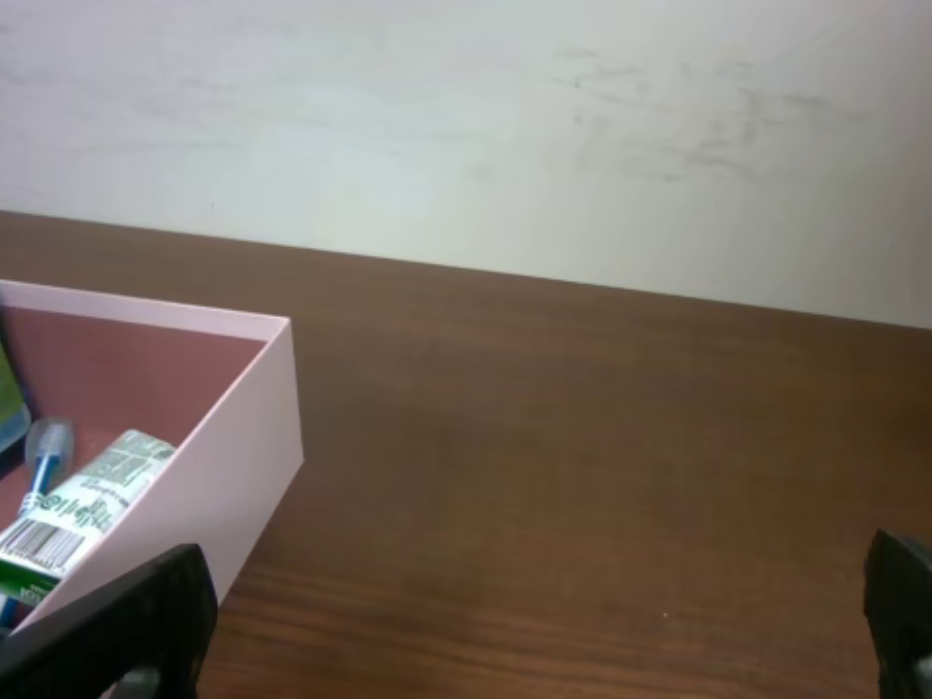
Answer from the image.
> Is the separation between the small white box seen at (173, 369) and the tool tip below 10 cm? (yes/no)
no
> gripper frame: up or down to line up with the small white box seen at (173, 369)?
down
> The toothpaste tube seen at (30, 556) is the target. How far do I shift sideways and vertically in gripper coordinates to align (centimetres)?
left 18.7 cm and down 10.1 cm
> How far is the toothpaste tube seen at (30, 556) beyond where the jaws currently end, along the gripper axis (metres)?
0.111 m
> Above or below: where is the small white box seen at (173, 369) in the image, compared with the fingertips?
above
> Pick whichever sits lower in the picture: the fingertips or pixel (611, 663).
pixel (611, 663)
